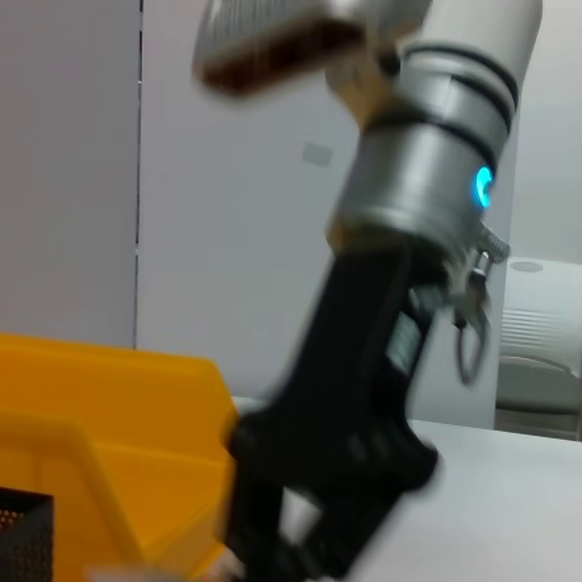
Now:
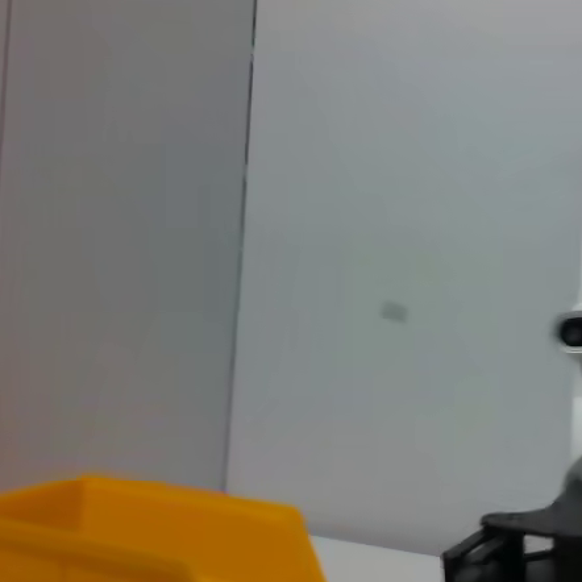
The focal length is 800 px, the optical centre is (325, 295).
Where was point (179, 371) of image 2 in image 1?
[72, 220]
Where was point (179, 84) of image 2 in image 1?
out of view
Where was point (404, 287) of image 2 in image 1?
[328, 127]
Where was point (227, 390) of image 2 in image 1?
[130, 244]
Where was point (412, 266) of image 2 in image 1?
[337, 103]
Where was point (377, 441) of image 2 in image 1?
[298, 297]
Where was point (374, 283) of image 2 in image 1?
[294, 122]
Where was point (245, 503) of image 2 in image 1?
[153, 358]
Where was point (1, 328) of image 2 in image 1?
out of view
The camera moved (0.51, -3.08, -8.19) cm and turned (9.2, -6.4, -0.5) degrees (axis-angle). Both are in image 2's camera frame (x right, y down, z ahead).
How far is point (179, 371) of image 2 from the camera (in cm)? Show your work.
Same point in image 1: (72, 220)
Lens distortion: small
Without the rotation = (72, 220) rotated by (-9.2, 6.4, 0.5) degrees = (168, 347)
Parallax in y = 347 − 371 = -24 px
Pixels from centre = 347 − 295 = 52 px
Depth = (focal length × move down − pixels from centre × move ahead) ÷ parallax = (800 × (-3.08) − 52 × (-8.19)) ÷ (-24) = (-2464 − (-425.88)) ÷ (-24) = -2038.12 ÷ (-24) = 84.9 cm
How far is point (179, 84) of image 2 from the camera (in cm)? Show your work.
Same point in image 1: out of view, so can't triangulate
Estimated depth ≈ 84.5 cm
